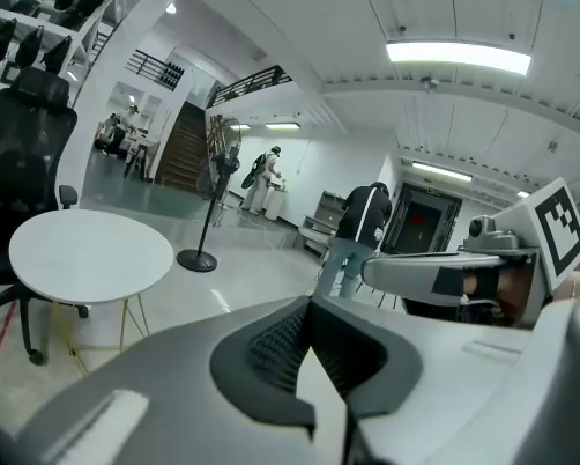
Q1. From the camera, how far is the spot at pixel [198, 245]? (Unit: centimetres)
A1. 205.8 centimetres

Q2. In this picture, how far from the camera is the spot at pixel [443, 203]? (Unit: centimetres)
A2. 407.0 centimetres

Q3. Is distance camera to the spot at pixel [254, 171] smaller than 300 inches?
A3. yes

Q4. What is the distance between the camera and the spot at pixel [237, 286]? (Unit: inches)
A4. 64.1 inches

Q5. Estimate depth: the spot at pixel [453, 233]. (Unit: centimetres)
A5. 374.4 centimetres

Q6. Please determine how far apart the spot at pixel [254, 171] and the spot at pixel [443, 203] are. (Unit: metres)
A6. 5.458 metres

